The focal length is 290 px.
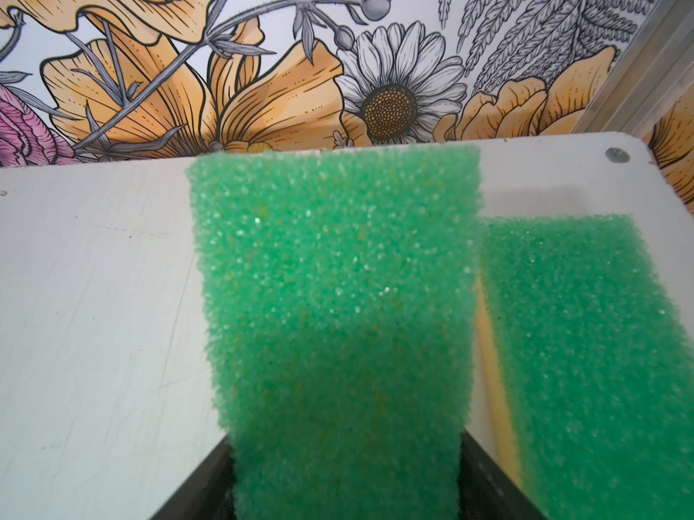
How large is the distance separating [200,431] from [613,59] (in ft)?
1.293

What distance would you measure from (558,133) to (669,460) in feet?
1.034

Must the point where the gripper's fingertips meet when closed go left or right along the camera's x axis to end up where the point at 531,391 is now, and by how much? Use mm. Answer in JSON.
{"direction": "right", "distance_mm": 63}

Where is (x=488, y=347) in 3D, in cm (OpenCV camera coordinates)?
(5.7, 3.3, 11.7)

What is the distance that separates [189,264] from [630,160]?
0.836ft

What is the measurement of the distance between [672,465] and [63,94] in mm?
434

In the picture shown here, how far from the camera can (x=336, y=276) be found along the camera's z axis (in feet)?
0.216

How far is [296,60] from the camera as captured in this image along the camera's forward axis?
0.248m

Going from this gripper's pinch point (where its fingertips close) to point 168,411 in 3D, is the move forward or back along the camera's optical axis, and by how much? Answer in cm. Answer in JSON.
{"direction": "forward", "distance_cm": 2.9}

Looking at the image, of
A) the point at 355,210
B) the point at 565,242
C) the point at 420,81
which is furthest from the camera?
the point at 420,81

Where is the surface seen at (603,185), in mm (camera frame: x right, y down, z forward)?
(143, -38, 164)

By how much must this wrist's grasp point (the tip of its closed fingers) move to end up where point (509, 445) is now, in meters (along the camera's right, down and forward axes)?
(0.056, 0.005, 0.005)

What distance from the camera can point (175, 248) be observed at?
0.162m

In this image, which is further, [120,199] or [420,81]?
[420,81]

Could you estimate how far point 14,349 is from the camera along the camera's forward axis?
14.0 cm

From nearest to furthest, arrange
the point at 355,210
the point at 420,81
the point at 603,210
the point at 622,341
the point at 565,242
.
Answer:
the point at 355,210 < the point at 622,341 < the point at 565,242 < the point at 603,210 < the point at 420,81

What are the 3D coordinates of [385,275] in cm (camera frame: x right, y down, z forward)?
(0.9, 0.3, 6.6)

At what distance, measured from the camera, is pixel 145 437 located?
0.386 ft

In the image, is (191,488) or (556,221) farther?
(556,221)

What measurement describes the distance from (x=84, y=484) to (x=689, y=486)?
207 mm

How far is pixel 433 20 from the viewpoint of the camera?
0.759 feet

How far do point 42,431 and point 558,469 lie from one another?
0.199m

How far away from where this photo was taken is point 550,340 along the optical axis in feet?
0.349

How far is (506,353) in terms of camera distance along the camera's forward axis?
0.351 feet

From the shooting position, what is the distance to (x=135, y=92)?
0.857 ft

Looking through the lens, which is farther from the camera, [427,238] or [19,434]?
[19,434]

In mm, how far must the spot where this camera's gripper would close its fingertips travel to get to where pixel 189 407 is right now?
74
